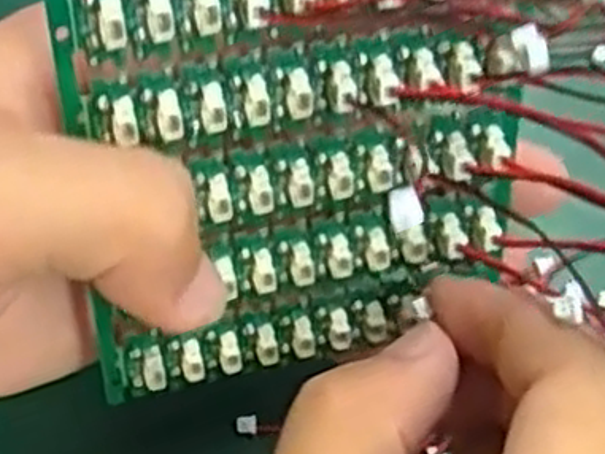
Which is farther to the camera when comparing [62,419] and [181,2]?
[62,419]

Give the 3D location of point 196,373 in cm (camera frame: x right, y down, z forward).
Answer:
(-2.1, 2.8, 20.9)

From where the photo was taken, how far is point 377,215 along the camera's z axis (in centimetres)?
20.6

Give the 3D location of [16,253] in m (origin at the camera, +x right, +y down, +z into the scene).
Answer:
(-0.043, 0.004, 0.161)

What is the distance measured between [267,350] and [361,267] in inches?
0.96

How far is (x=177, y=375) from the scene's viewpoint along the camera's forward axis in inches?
8.30

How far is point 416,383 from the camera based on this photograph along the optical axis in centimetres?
18.7

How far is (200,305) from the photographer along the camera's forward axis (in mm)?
179

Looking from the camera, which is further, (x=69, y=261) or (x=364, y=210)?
(x=364, y=210)

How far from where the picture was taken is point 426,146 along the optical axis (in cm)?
20.0

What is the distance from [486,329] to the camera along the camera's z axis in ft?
0.616

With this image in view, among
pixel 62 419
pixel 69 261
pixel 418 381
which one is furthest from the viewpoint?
pixel 62 419

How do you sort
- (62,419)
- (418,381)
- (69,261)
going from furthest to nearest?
1. (62,419)
2. (418,381)
3. (69,261)

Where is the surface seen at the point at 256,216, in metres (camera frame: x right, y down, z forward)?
(-0.009, -0.002, 0.199)

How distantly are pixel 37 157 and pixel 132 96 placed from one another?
0.85 inches

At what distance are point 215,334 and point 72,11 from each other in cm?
7.2

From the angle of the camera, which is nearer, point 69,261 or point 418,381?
point 69,261

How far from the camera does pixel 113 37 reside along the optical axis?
6.50 inches

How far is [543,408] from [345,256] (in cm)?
5.6

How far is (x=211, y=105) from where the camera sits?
178 mm

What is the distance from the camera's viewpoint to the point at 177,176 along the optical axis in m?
0.168

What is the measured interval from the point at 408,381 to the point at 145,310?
0.156 ft

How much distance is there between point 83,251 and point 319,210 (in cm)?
5.6
